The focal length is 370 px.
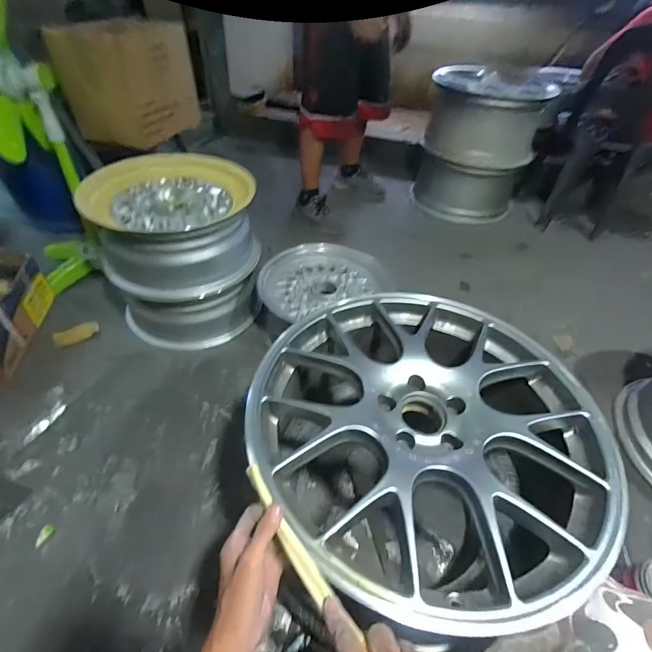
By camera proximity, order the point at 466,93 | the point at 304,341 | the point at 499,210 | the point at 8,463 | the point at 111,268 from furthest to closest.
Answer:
the point at 499,210, the point at 466,93, the point at 111,268, the point at 8,463, the point at 304,341

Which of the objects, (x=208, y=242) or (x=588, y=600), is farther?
(x=208, y=242)

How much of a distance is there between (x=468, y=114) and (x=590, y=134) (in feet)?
1.854

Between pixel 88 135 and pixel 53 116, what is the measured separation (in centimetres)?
11.1

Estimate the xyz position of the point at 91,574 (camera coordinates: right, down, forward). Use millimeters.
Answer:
(-449, 475, 709)

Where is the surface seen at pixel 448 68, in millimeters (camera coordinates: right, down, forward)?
(568, -1192, 1717)

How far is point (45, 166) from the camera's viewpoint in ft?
3.775

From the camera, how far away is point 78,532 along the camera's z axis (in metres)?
0.761

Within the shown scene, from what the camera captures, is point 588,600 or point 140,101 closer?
point 588,600

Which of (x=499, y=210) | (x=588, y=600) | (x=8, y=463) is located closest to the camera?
(x=588, y=600)

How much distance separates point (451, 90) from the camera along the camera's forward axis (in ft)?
5.433

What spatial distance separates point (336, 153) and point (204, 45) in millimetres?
1016

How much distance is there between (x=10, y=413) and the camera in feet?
3.422

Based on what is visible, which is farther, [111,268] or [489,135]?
[489,135]

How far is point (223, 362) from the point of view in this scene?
1110 mm

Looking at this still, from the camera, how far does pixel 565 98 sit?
1.680 meters

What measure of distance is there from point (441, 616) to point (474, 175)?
1938 mm

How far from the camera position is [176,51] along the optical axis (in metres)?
1.199

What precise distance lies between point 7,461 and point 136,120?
98.4 cm

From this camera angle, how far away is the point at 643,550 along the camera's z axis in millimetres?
761

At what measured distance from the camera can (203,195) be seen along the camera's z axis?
104.1 cm

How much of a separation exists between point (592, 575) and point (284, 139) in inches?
88.04

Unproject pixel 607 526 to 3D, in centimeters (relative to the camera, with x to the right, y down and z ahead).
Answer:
(33.1, 23.6, 43.6)
